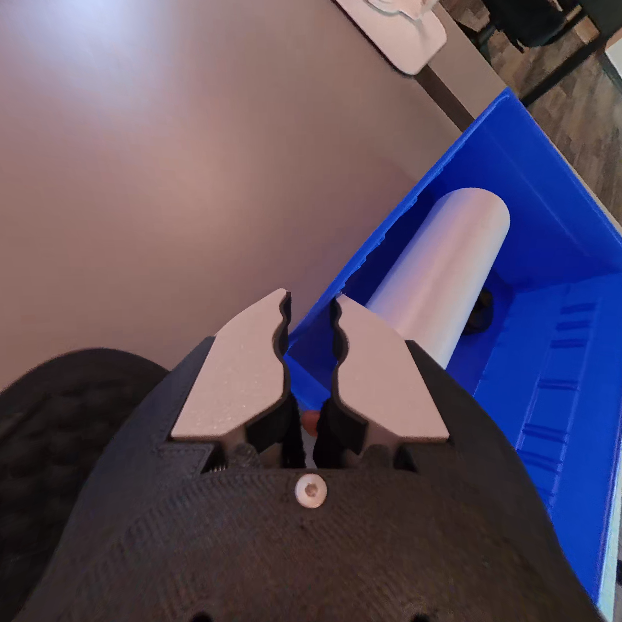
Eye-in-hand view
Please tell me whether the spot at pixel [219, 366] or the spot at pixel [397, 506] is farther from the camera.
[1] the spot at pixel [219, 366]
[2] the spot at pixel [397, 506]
[1]
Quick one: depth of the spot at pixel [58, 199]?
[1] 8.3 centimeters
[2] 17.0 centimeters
[2]
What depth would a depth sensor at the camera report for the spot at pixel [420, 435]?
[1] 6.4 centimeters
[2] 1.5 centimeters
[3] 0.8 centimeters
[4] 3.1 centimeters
[1]
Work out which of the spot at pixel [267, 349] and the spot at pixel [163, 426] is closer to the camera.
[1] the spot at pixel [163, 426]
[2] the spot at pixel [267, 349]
[1]
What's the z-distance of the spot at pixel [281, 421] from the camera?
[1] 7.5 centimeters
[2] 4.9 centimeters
[1]
